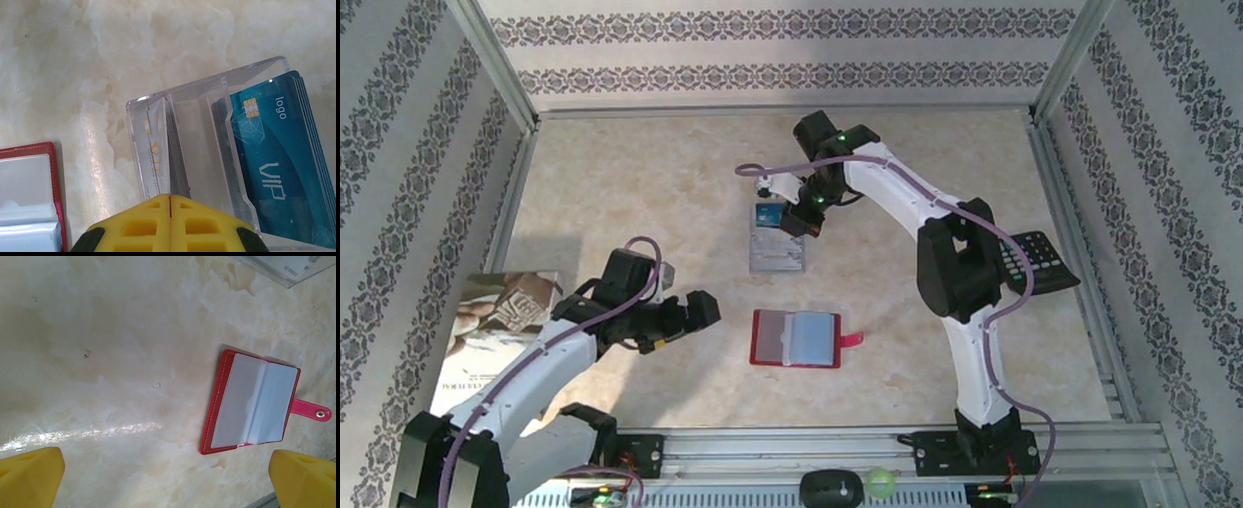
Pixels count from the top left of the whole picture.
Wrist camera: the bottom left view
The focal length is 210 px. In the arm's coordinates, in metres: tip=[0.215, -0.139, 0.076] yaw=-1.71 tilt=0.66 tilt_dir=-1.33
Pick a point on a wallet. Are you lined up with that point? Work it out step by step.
Wallet: pixel (254, 403)
Going straight down, the gripper lands at: (112, 415)
Offset right in the image ≈ 0.156 m
Offset up in the image ≈ -0.018 m (measured in the arm's xy plane; from this camera angle, the point appears above the landing spot)
Image right, in the arm's axes = (cos(yaw), sin(yaw)) = (cos(-1.71), sin(-1.71)) = (-0.139, -0.990)
Image up, in the arm's axes = (-sin(yaw), cos(yaw)) = (0.990, -0.139)
Move = offset right × image right + offset up × image up = 0.156 × (-0.139, -0.990) + (-0.018) × (0.990, -0.139) = (-0.040, -0.152) m
Goal = tip + move = (0.215, -0.139) + (-0.040, -0.152) = (0.175, -0.291) m
Distance to move = √((-0.040)² + (-0.152)²) = 0.157 m
Lined up (within 0.02 m)? 0.157 ≥ 0.02, so no
